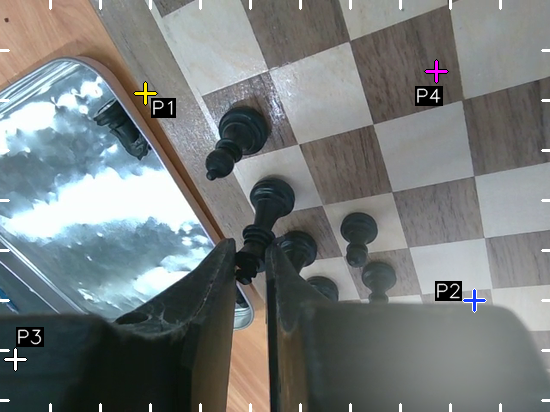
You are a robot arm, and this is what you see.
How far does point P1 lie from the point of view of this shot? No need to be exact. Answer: 6 inches
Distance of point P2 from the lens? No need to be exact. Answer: 7 inches
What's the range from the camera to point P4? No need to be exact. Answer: 5 inches
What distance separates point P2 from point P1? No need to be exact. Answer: 7 inches
